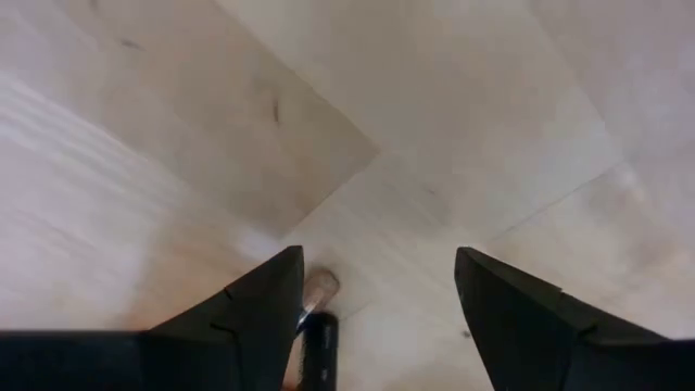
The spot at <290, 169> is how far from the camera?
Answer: About 0.093 m from the camera.
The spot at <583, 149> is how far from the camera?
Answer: About 0.090 m from the camera.
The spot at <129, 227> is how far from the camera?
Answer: About 0.108 m from the camera.
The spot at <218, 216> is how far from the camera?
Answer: About 0.104 m from the camera.
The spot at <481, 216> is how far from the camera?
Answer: About 0.104 m from the camera.
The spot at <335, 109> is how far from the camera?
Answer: About 0.083 m from the camera.
